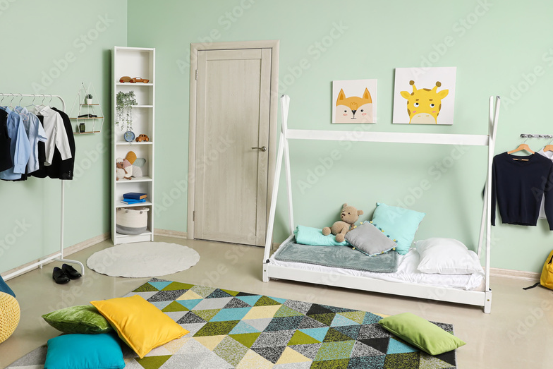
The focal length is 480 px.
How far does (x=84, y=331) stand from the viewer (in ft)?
8.72

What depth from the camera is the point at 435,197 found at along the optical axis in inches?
167

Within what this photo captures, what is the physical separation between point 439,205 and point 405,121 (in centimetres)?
80

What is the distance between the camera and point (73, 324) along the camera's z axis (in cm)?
266

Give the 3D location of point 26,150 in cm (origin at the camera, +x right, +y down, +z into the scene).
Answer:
(-174, -23, 325)

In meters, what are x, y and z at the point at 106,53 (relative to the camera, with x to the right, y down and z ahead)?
(-1.70, -1.31, 4.71)

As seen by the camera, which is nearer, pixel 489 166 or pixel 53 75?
pixel 489 166

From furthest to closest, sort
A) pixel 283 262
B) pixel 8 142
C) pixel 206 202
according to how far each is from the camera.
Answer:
pixel 206 202 → pixel 283 262 → pixel 8 142

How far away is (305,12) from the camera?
14.4 ft

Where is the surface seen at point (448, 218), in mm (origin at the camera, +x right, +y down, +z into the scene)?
(1496, 293, 4229)

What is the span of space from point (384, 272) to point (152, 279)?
5.96 feet

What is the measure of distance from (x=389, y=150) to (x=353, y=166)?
35 cm

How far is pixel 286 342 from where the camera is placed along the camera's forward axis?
2.85 m

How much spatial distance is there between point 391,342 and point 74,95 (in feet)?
11.1

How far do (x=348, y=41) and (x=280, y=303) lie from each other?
239 cm

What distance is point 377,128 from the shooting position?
433 centimetres

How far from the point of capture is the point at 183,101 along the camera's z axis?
4874mm

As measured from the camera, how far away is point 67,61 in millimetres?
4177

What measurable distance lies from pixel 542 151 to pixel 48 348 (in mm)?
3858

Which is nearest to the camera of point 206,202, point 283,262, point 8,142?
point 8,142

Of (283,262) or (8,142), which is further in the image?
(283,262)

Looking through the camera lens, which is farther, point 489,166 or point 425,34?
point 425,34

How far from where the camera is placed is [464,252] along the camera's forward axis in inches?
144
